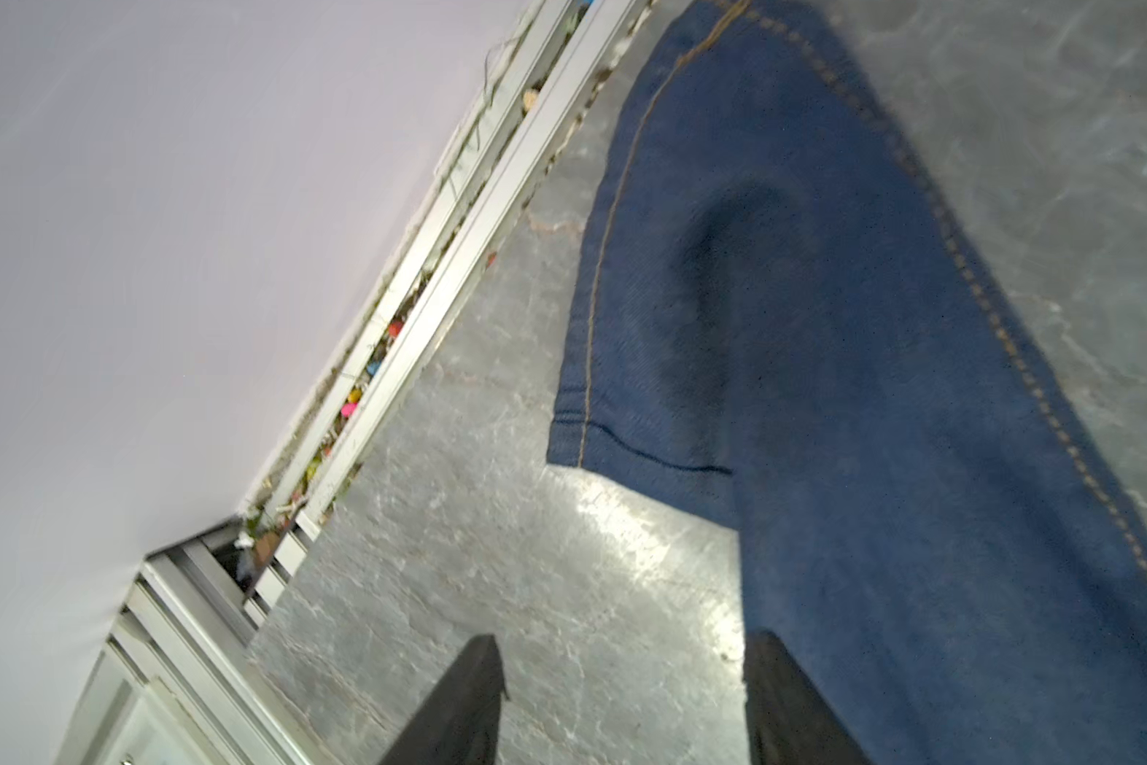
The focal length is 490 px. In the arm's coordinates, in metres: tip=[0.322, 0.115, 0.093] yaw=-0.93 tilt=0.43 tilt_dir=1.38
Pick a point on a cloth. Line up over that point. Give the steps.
Cloth: pixel (809, 381)
Going straight down, the gripper lands at: (676, 504)
Gap right in the picture ≈ 0.041 m
Gap up in the picture ≈ 0.044 m
Picture right, in the arm's axes = (cos(yaw), sin(yaw)) = (cos(-0.93), sin(-0.93)) = (0.598, -0.802)
Picture up, in the arm's axes = (-sin(yaw), cos(yaw)) = (0.802, 0.598)
Move = gap right * picture right + gap up * picture up = 0.041 * (0.598, -0.802) + 0.044 * (0.802, 0.598) = (0.060, -0.007) m
New position = tip + move = (0.322, 0.115) + (0.060, -0.007) = (0.382, 0.108) m
Distance to move = sqrt(0.060^2 + (-0.007)^2) = 0.060 m
Lined up before the move (within 0.02 m)? 0.060 >= 0.02, so no
